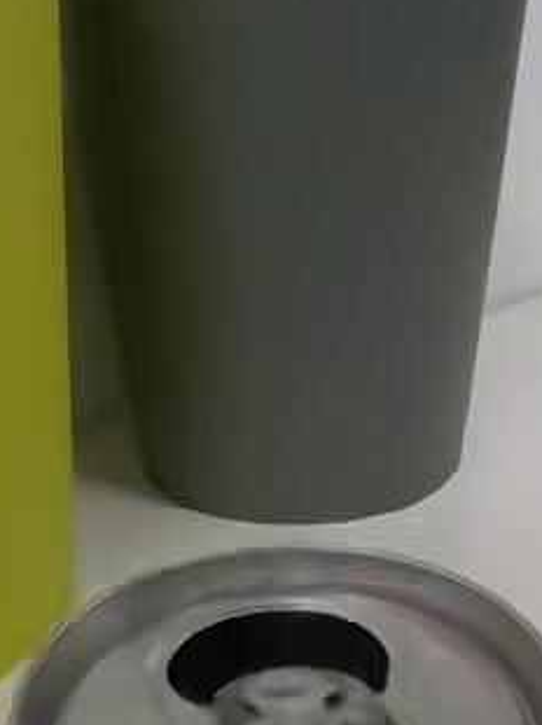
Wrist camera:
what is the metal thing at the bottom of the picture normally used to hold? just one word drinks
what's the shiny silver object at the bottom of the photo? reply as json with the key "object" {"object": "can"}
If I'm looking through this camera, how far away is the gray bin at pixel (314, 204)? 333 mm from the camera.
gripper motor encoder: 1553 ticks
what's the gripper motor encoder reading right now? 1553 ticks
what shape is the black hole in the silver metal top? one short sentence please it's a rounded oval.
